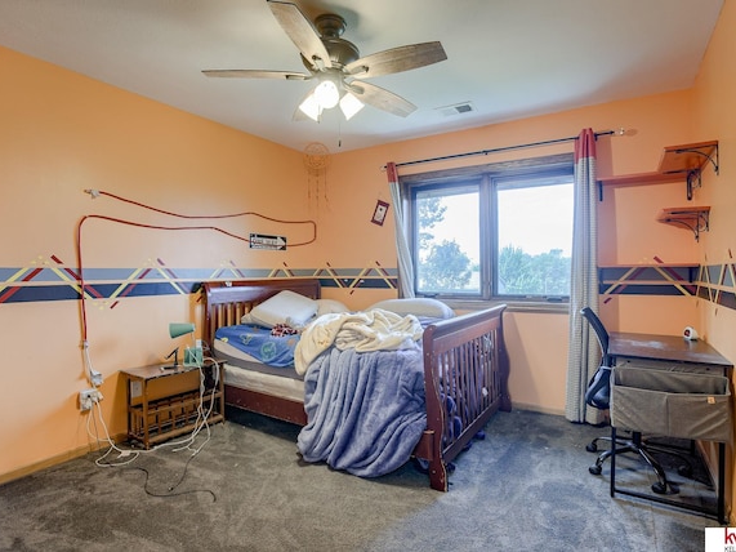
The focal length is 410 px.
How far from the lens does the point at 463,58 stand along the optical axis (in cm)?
257

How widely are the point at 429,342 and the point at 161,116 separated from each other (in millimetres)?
2755

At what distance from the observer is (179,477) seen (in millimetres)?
2478

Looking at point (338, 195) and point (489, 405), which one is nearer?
point (489, 405)

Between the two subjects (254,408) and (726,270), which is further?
(254,408)

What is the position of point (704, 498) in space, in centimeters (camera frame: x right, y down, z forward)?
(176, 116, 207)

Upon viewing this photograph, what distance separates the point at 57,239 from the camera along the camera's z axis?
2755 millimetres

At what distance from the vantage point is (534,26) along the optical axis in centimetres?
222

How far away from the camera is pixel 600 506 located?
2051 mm

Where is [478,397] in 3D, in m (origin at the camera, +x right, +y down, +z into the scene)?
(0.81, 0.89, 2.97)

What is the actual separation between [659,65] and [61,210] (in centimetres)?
400

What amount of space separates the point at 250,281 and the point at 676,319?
3565 mm

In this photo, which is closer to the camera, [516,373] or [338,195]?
[516,373]

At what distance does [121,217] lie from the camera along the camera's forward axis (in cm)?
308

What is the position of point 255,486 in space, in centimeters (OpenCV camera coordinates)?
(-63, 119, 235)

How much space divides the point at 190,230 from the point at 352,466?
233 centimetres

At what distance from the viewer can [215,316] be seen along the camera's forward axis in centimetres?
363

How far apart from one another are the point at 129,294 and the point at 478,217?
117 inches

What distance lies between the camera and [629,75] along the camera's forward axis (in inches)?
107

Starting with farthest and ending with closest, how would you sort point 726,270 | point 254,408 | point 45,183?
point 254,408 > point 45,183 > point 726,270

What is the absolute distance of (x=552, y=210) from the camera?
11.5 feet

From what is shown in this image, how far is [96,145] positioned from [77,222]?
56 cm

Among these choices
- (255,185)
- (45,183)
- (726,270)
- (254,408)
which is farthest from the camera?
(255,185)
